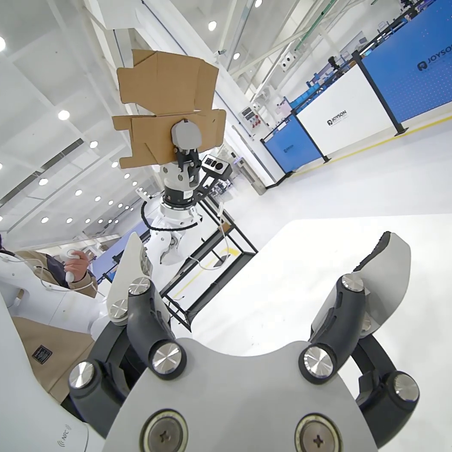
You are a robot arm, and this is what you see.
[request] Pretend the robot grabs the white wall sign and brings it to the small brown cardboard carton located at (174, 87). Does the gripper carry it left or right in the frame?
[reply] left
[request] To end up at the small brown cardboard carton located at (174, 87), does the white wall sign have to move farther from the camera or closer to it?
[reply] closer
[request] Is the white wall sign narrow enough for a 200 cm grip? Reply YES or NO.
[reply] YES
